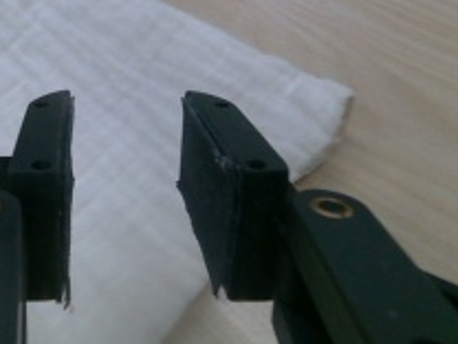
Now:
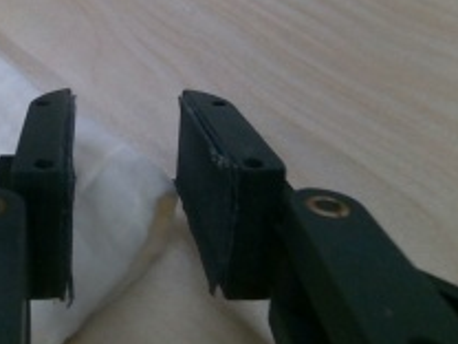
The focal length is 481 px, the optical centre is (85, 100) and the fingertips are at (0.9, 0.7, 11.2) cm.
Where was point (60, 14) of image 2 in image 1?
[223, 2]
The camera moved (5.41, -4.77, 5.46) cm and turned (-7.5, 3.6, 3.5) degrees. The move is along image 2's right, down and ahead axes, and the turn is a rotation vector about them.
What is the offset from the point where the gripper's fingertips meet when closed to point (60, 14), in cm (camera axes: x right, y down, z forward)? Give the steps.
Same point in image 1: (223, 2)
Lens distortion: small
Corrected for the turn = (223, 2) rotated by (7.5, -3.6, -3.5) degrees = (187, -71)
Shift in x = 187 - 60 = 127 px
Pixels from centre = 187 - 85 = 102 px
Depth = (focal length · move right - pixels from centre · move ahead) / shift = (481 · 5.41 - 102 · 5.46) / 127 = (2602.21 - 556.92) / 127 = 2045.29 / 127 = 16.1 cm
Right of the camera = (x - centre x) · depth / focal length = (60 - 85) · 16.1 / 481 = -0.8 cm
Down from the camera = (y - centre y) · depth / focal length = (14 - 100) · 16.1 / 481 = -2.9 cm
From the fingertips = (right, down, depth) - fingertips = (-0.8, -2.9, 16.1) - (0.9, 0.7, 11.2) = (-1.7, -3.6, 4.9) cm
Between the fingers? no
